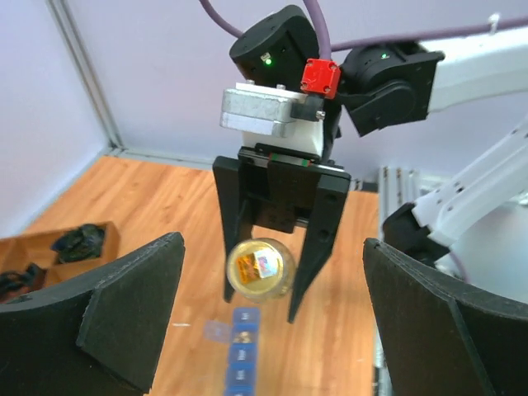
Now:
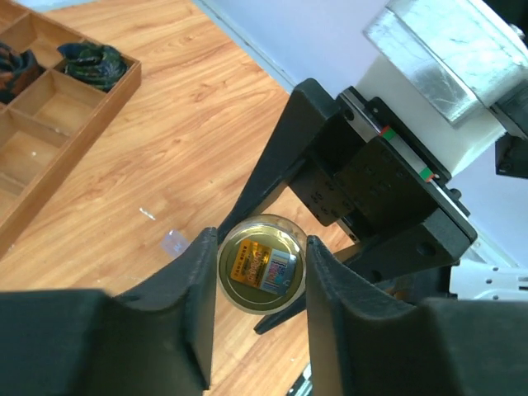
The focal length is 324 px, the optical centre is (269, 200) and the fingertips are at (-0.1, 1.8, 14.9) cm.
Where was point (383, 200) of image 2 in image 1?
[300, 191]
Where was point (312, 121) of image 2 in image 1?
[231, 176]
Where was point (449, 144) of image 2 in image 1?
[302, 142]
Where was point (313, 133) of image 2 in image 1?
[237, 181]
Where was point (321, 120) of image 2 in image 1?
[235, 172]
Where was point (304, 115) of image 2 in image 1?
[225, 176]
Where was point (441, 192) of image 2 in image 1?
[319, 166]
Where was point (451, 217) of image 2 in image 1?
[330, 174]
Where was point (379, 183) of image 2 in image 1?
[290, 183]
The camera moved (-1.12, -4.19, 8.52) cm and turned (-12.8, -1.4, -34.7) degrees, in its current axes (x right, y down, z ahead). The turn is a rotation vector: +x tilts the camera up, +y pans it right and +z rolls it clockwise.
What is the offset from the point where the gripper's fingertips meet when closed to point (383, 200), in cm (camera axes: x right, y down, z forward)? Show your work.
In image 1: (300, 191)
Lens distortion: small
Without the rotation = (300, 191) rotated by (12.8, 1.4, 34.7) degrees = (330, 144)
Disparity in y = 144 - 200 = -56 px
Pixels from centre = 144 - 200 = -56 px
Depth = (focal length × move down - pixels from centre × move ahead) / disparity = (324 × (-4.19) - (-56) × 8.52) / (-56) = (-1357.56 - (-477.12)) / (-56) = -880.44 / (-56) = 15.7 cm
Right of the camera = (x - centre x) × depth / focal length = (383 - 269) × 15.7 / 324 = 5.5 cm
Down from the camera = (y - centre y) × depth / focal length = (200 - 200) × 15.7 / 324 = 0.0 cm
From the fingertips = (right, down, depth) - fingertips = (5.5, 0.0, 15.7) - (-0.1, 1.8, 14.9) = (5.6, -1.8, 0.8) cm
Is that point where the fingertips would close? no
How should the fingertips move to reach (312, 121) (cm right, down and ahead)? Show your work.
In image 1: (231, 176)
Lens distortion: small
Without the rotation = (231, 176) rotated by (12.8, 1.4, 34.7) degrees = (280, 89)
Disparity in x = 280 - 312 = -32 px
Pixels from centre = 280 - 269 = 11 px
Depth = (focal length × move right - pixels from centre × move ahead) / disparity = (324 × (-1.12) - 11 × 8.52) / (-32) = (-362.88 - 93.72) / (-32) = -456.6 / (-32) = 14.3 cm
Right of the camera = (x - centre x) × depth / focal length = (312 - 269) × 14.3 / 324 = 1.9 cm
Down from the camera = (y - centre y) × depth / focal length = (121 - 200) × 14.3 / 324 = -3.5 cm
From the fingertips = (right, down, depth) - fingertips = (1.9, -3.5, 14.3) - (-0.1, 1.8, 14.9) = (2.0, -5.3, -0.6) cm
Is that point where the fingertips would close? no
